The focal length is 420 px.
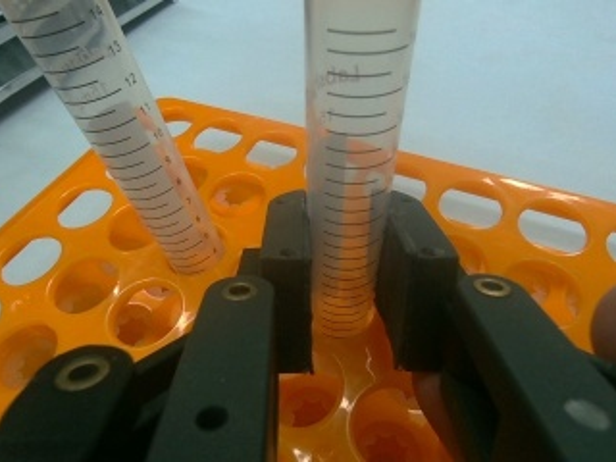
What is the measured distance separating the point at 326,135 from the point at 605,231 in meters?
0.10

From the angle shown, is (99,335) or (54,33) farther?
(99,335)

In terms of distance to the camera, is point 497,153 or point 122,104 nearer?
point 122,104

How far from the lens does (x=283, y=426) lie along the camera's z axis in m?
0.08

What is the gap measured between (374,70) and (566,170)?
178 mm

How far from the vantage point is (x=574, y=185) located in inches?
7.30

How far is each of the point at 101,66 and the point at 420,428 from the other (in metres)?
0.09

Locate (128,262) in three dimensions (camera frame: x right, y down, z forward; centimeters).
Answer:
(-5.1, 0.9, 11.8)

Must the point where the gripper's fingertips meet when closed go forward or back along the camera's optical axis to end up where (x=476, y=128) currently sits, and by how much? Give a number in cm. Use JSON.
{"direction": "forward", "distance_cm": 10.4}

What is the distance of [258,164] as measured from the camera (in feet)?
0.49

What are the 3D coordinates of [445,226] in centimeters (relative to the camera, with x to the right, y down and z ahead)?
(3.8, -0.1, 11.5)

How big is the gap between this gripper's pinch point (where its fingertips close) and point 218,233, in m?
0.04

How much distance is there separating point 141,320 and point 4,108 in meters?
0.23

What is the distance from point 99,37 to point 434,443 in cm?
9.2

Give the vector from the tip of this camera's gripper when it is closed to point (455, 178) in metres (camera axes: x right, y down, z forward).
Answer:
(0.036, -0.023, 0.017)

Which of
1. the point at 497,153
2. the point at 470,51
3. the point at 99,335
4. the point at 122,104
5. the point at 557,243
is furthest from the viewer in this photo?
the point at 470,51

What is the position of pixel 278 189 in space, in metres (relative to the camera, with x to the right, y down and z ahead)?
(-0.009, -0.013, 0.131)

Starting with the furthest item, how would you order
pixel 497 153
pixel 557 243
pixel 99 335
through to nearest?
pixel 497 153 → pixel 557 243 → pixel 99 335

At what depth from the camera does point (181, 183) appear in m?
0.10

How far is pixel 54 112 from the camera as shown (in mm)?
256

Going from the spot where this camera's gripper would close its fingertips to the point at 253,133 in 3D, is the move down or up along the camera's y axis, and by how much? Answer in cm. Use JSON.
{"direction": "up", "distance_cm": 4.2}

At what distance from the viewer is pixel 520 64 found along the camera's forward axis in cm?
25.0

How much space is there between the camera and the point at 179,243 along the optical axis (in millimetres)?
108

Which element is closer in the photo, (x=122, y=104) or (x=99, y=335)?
(x=122, y=104)

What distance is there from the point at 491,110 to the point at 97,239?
20.2 cm

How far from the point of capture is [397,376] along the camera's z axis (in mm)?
87

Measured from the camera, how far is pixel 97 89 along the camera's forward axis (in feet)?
0.23
